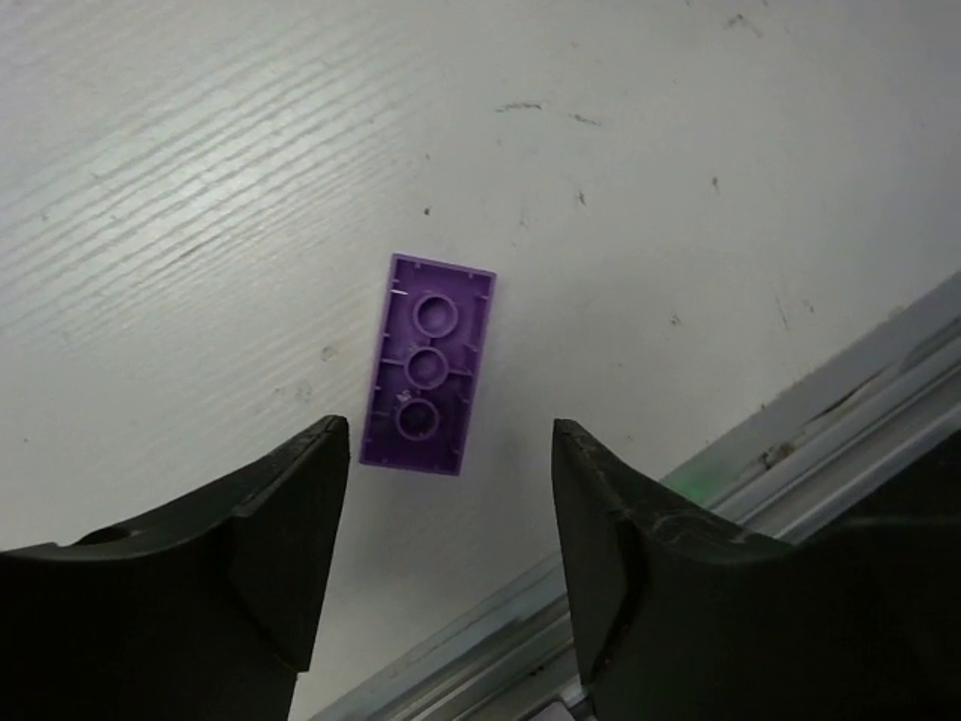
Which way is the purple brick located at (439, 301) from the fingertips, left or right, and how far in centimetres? 0.4 cm left
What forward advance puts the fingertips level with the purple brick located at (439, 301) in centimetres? 4.8 cm
